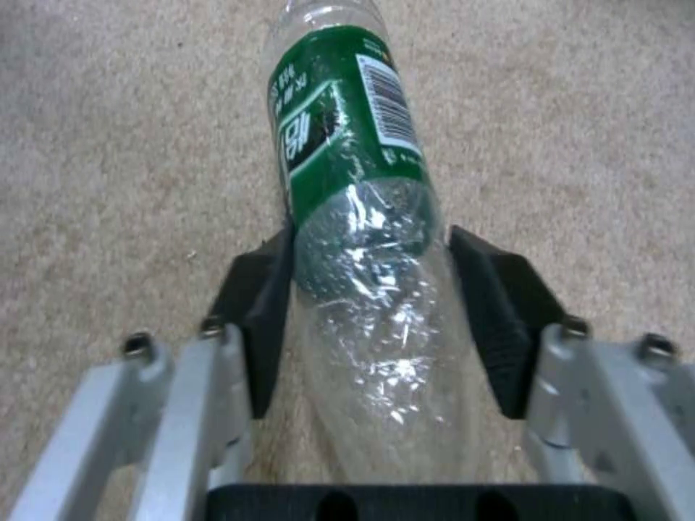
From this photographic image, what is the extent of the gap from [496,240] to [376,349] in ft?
0.34

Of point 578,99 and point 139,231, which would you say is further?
point 578,99

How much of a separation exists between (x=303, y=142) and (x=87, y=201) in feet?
0.38

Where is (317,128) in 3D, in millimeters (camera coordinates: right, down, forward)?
(-10, -32, 119)

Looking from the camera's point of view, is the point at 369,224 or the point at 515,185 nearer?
the point at 369,224

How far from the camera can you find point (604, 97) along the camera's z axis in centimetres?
23.7

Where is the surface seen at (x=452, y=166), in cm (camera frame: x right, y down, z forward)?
(5.8, -3.7, 19.8)

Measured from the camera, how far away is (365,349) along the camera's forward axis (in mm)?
103

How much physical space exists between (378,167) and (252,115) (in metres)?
0.11

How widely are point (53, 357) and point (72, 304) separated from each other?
17 mm

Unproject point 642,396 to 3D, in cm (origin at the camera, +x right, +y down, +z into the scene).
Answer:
(5.2, 1.9, 6.2)

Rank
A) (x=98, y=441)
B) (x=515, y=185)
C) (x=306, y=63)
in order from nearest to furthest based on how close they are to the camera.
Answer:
(x=98, y=441) → (x=306, y=63) → (x=515, y=185)

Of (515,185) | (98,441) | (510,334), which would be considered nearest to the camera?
(98,441)

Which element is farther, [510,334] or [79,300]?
[79,300]

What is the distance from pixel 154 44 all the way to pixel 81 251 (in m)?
0.11

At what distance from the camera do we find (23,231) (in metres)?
0.16

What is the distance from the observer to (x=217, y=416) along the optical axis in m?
0.07

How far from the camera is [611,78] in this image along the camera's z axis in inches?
9.70

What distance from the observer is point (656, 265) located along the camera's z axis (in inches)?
7.15

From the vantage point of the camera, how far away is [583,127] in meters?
0.22

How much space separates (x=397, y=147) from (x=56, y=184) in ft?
0.54

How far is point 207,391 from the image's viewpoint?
6.5 centimetres

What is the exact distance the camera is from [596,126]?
223 mm
